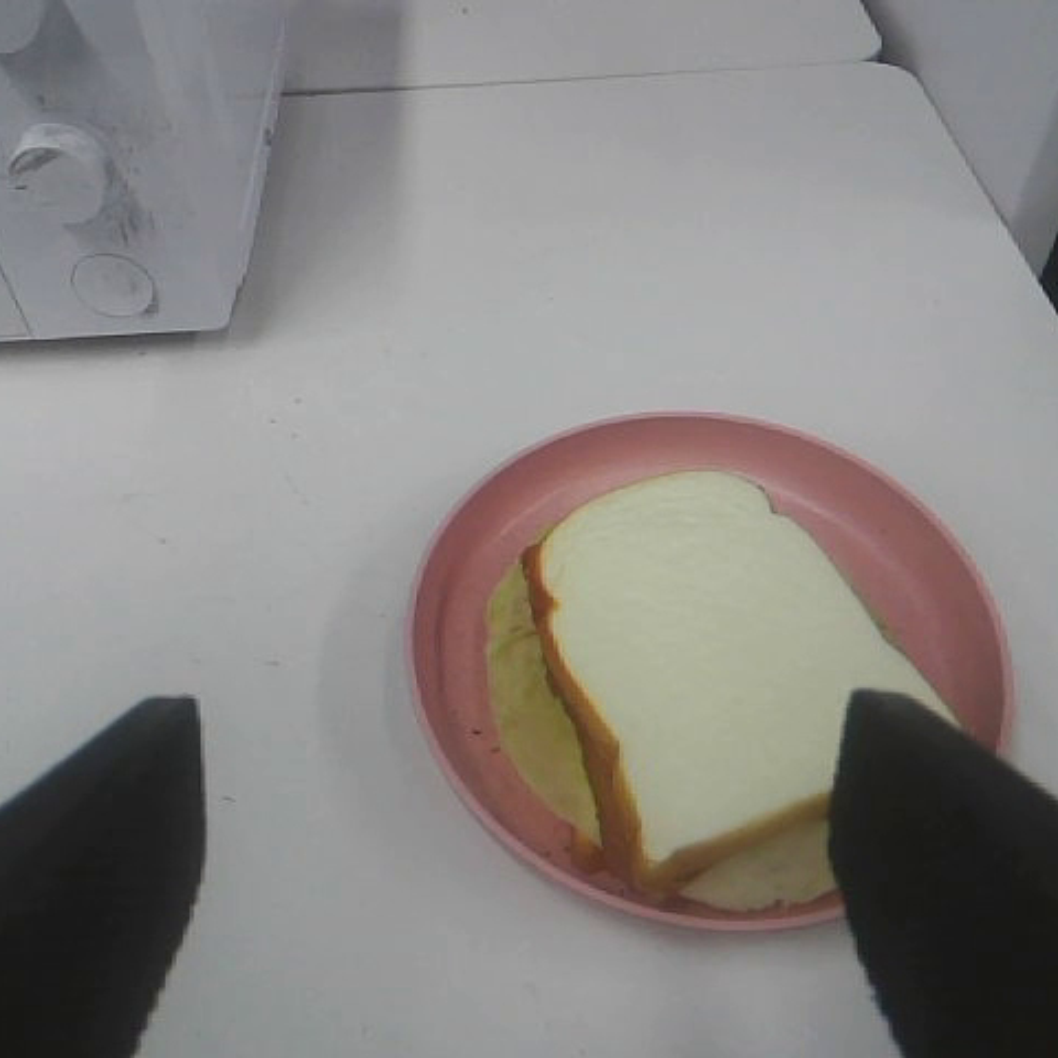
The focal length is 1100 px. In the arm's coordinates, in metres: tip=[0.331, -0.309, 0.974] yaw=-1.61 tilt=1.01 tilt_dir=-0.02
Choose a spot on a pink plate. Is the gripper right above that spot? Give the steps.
Pink plate: pixel (477, 580)
Where the gripper would land: below the image
Offset right in the image ≈ -0.018 m
Offset up in the image ≈ 0.178 m
Image right, in the arm's axes = (cos(yaw), sin(yaw)) = (cos(-1.61), sin(-1.61)) = (-0.039, -0.999)
Image up, in the arm's axes = (-sin(yaw), cos(yaw)) = (0.999, -0.039)
Move = offset right * image right + offset up * image up = -0.018 * (-0.039, -0.999) + 0.178 * (0.999, -0.039) = (0.179, 0.011) m
Target = tip + move = (0.331, -0.309) + (0.179, 0.011) = (0.510, -0.298) m
Distance to move = sqrt(0.179^2 + 0.011^2) = 0.179 m
Lined up (within 0.02 m)? 0.179 >= 0.02, so no
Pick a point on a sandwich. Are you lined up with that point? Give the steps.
Sandwich: pixel (708, 662)
Where the gripper would land: below the image
Offset right in the image ≈ 0.059 m
Offset up in the image ≈ 0.118 m
Image right, in the arm's axes = (cos(yaw), sin(yaw)) = (cos(-1.61), sin(-1.61)) = (-0.039, -0.999)
Image up, in the arm's axes = (-sin(yaw), cos(yaw)) = (0.999, -0.039)
Move = offset right * image right + offset up * image up = 0.059 * (-0.039, -0.999) + 0.118 * (0.999, -0.039) = (0.116, -0.064) m
Target = tip + move = (0.331, -0.309) + (0.116, -0.064) = (0.447, -0.373) m
Distance to move = sqrt(0.116^2 + (-0.064)^2) = 0.132 m
Lined up (within 0.02 m)? 0.132 >= 0.02, so no
